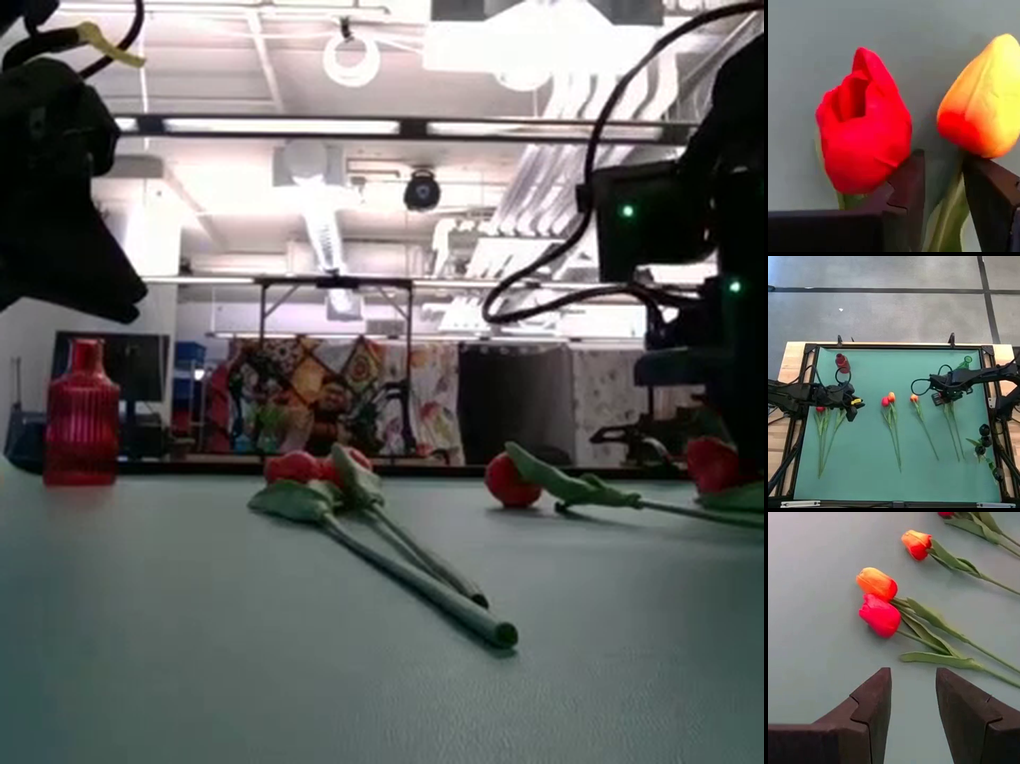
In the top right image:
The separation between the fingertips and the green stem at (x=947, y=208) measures 2.4 cm.
